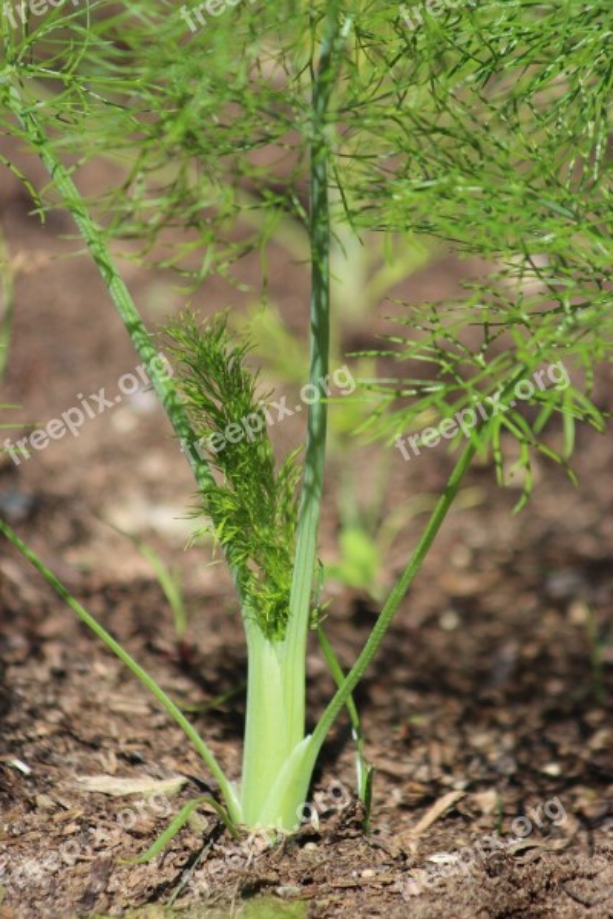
I'm curious how long the thick green stalk at pixel (290,653) is. (Unit: meters) Answer in JSON.
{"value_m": 0.241}
Check whether the width of the clump of fine leaves at pixel (239,464) is under 0.04 m. Answer in JSON.
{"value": true}
Tell me how long the clump of fine leaves at pixel (239,464) is, end to end. (Unit: meters) Answer in JSON.
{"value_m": 0.097}
depth from camera for the thick green stalk at pixel (290,653)
(Unit: meters) Answer in JSON.
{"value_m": 0.474}
Give me the range from the camera to the green stem at pixel (393,599). (Unit: meters) Answer in JSON.
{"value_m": 0.456}
